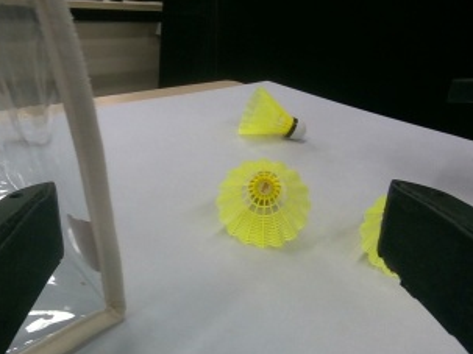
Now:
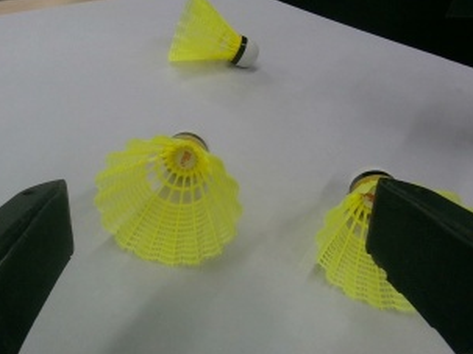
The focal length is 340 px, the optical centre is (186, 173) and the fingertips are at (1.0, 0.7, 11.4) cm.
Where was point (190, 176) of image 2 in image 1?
[268, 199]
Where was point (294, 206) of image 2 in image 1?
[342, 223]
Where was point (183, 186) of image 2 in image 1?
[264, 205]
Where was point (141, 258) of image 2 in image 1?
[242, 241]
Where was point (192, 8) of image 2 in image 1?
[256, 99]
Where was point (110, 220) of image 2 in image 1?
[223, 215]
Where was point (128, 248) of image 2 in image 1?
[234, 235]
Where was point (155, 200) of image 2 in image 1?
[247, 211]
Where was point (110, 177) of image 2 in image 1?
[226, 188]
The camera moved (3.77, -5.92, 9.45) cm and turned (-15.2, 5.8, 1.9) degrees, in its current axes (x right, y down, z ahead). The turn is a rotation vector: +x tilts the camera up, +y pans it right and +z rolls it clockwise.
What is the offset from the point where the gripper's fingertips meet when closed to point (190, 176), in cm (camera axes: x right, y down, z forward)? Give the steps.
In image 1: (268, 199)
Lens distortion: small
Corrected for the turn = (268, 199) rotated by (15.2, -5.8, -1.9) degrees = (232, 106)
Parallax in y = 106 - 176 = -70 px
Pixels from centre = 106 - 173 = -67 px
Depth = (focal length * move down - pixels from centre * move ahead) / parallax = (340 * (-5.92) - (-67) * 9.45) / (-70) = (-2012.8 - (-633.15)) / (-70) = -1379.65 / (-70) = 19.7 cm
Right of the camera = (x - centre x) * depth / focal length = (190 - 186) * 19.7 / 340 = 0.2 cm
Down from the camera = (y - centre y) * depth / focal length = (176 - 173) * 19.7 / 340 = 0.2 cm
From the fingertips = (right, down, depth) - fingertips = (0.2, 0.2, 19.7) - (1.0, 0.7, 11.4) = (-0.8, -0.5, 8.3) cm
Between the fingers? no
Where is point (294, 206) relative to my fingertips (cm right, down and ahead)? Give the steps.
In image 1: (342, 223)
Lens distortion: small
Corrected for the turn = (342, 223) rotated by (15.2, -5.8, -1.9) degrees = (302, 128)
Parallax in y = 128 - 206 = -78 px
Pixels from centre = 128 - 173 = -45 px
Depth = (focal length * move down - pixels from centre * move ahead) / parallax = (340 * (-5.92) - (-45) * 9.45) / (-78) = (-2012.8 - (-425.25)) / (-78) = -1587.55 / (-78) = 20.4 cm
Right of the camera = (x - centre x) * depth / focal length = (294 - 186) * 20.4 / 340 = 6.5 cm
Down from the camera = (y - centre y) * depth / focal length = (206 - 173) * 20.4 / 340 = 2.0 cm
From the fingertips = (right, down, depth) - fingertips = (6.5, 2.0, 20.4) - (1.0, 0.7, 11.4) = (5.5, 1.3, 9.0) cm
Between the fingers? no
